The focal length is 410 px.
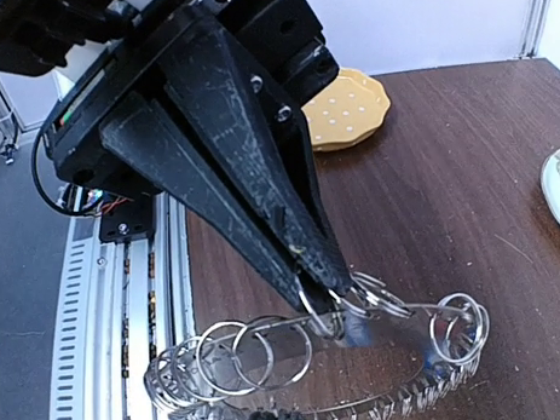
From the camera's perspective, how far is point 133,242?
0.452 metres

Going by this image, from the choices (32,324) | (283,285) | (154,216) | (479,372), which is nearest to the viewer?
(283,285)

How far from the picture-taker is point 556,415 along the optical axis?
282 mm

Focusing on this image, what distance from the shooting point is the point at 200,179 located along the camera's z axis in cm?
10.5

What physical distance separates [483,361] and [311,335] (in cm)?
30.0

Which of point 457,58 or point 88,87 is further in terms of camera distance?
point 457,58

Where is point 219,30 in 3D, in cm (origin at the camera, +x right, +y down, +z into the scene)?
(-1.6, -4.9, 10.4)

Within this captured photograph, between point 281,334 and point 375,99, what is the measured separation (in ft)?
1.648

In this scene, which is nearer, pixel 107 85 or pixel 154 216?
pixel 107 85

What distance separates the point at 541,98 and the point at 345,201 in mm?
414

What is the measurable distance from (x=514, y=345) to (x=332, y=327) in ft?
1.057

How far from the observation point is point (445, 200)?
454 millimetres

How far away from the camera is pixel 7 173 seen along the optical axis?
55.9cm

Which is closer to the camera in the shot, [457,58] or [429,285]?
[429,285]

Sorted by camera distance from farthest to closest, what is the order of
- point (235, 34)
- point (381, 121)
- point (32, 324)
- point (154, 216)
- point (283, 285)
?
point (381, 121) → point (154, 216) → point (32, 324) → point (235, 34) → point (283, 285)

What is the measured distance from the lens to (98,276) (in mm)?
424

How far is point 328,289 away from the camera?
4.12 inches

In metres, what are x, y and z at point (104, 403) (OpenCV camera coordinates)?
(-0.163, 0.181, 0.330)

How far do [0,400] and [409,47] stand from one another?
31.81 inches

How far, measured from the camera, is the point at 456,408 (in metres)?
0.306

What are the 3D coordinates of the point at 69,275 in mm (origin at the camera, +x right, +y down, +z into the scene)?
(-241, 75, 426)

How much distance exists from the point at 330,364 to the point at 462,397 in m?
0.123

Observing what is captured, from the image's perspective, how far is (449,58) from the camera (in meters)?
0.719
